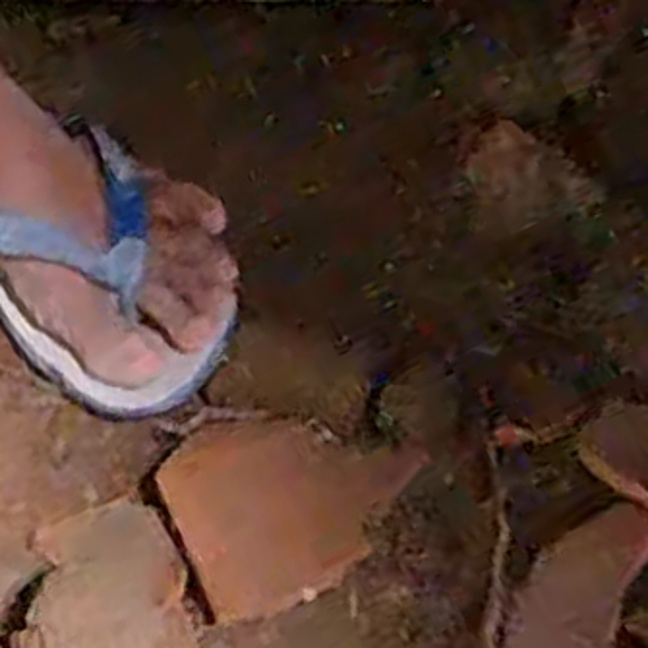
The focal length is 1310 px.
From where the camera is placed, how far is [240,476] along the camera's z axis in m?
0.54

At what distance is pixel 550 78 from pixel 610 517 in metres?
0.32

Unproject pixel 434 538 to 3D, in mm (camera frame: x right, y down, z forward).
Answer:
(45, 88, 533)

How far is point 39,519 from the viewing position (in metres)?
0.54

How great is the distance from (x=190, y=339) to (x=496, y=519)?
0.499ft

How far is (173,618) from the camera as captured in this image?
0.50m

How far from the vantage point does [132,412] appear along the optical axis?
562 mm

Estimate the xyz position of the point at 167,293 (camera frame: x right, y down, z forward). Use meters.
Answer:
(-0.069, -0.013, 0.576)

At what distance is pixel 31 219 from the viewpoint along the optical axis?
57.0 centimetres

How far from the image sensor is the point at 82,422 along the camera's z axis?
1.854 ft

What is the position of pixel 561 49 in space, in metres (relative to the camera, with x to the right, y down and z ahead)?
(0.131, -0.151, 0.758)

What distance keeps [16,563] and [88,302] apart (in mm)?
119

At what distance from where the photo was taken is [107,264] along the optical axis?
57.3 centimetres

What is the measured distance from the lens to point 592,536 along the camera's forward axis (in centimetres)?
52.6

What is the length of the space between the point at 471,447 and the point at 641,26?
29.6cm

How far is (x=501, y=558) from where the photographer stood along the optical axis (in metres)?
0.53
